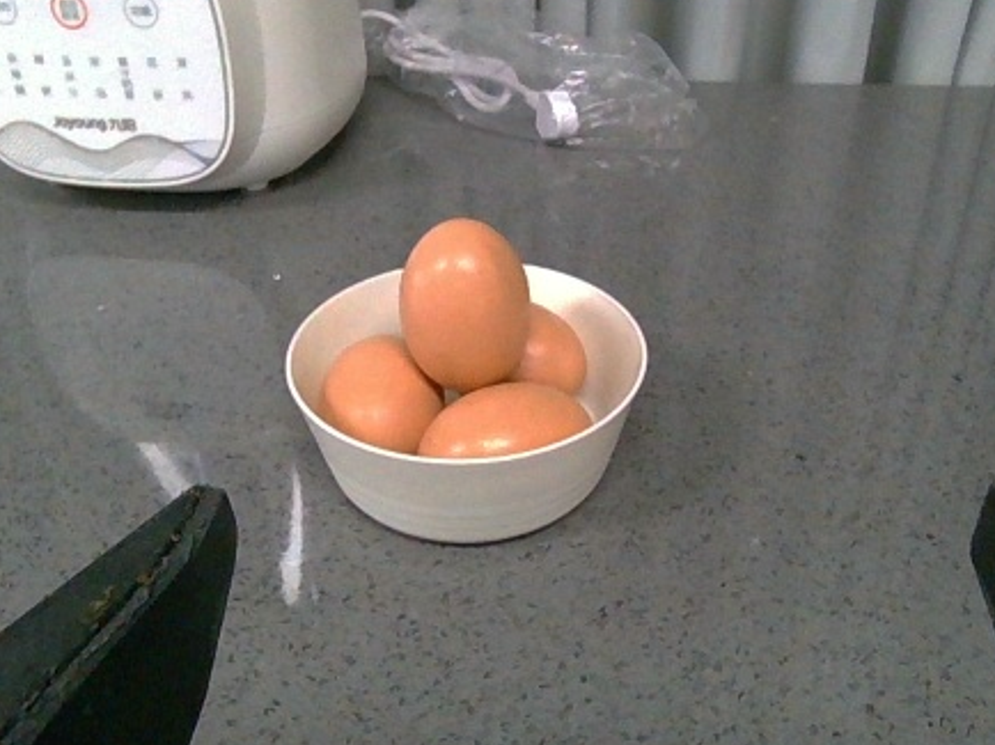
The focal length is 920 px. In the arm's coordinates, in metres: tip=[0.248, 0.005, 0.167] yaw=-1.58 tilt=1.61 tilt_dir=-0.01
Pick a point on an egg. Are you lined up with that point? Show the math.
Egg: at (461, 303)
Spot straight below the gripper: below the image
Gap right in the image ≈ -0.027 m
Gap up in the image ≈ 0.176 m
Image right, in the arm's axes = (cos(yaw), sin(yaw)) = (cos(-1.58), sin(-1.58)) = (-0.009, -1.000)
Image up, in the arm's axes = (-sin(yaw), cos(yaw)) = (1.000, -0.009)
Move = gap right × image right + gap up × image up = -0.027 × (-0.009, -1.000) + 0.176 × (1.000, -0.009) = (0.176, 0.025) m
Goal = tip + move = (0.248, 0.005) + (0.176, 0.025) = (0.424, 0.030) m
Length of the move = √(0.176² + 0.025²) = 0.178 m
Lined up (within 0.02 m)? 0.178 ≥ 0.02, so no
